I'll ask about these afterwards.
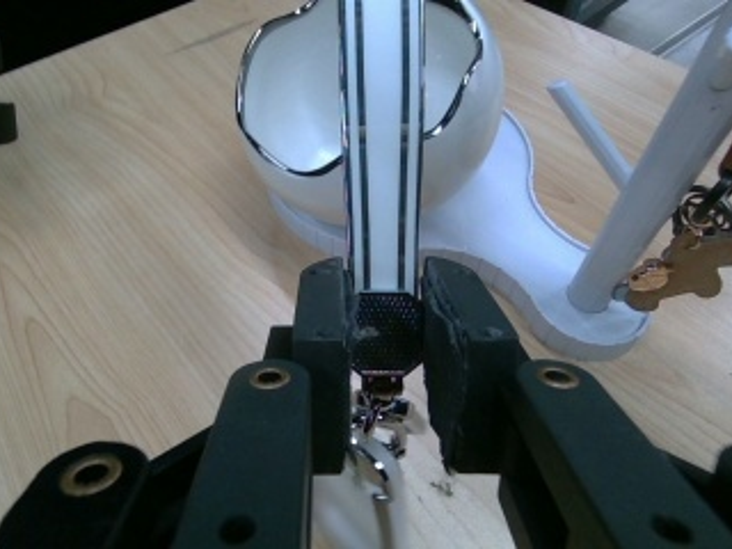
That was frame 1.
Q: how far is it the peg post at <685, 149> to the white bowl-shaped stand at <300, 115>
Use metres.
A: 0.203 m
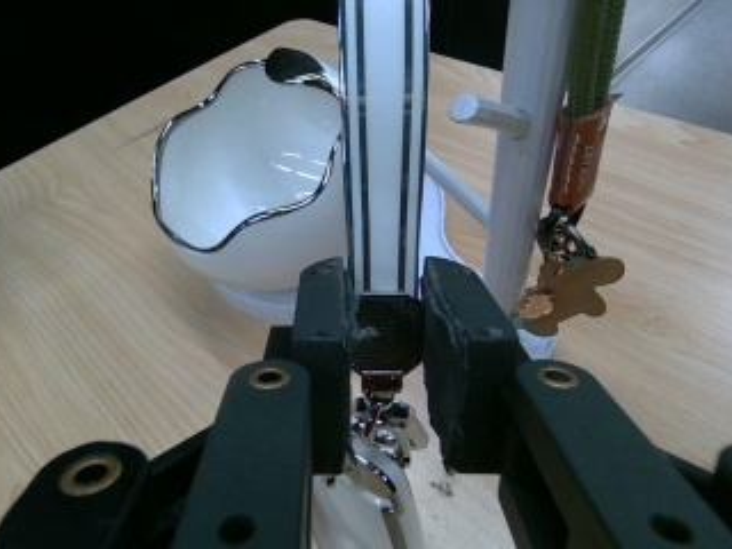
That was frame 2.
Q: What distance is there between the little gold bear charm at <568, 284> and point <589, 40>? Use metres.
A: 0.105 m
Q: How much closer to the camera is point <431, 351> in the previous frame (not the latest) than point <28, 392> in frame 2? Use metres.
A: 0.184 m
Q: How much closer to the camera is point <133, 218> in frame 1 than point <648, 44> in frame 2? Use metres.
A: 1.395 m
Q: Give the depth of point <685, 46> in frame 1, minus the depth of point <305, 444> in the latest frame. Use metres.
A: 1.511 m
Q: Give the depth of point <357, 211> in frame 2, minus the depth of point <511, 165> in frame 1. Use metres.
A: -0.214 m
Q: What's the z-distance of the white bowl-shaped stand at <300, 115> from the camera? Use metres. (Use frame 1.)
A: 0.299 m
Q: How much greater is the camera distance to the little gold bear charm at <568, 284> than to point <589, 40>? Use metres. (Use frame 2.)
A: 0.076 m
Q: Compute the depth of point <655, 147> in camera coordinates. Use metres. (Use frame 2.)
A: 0.359 m
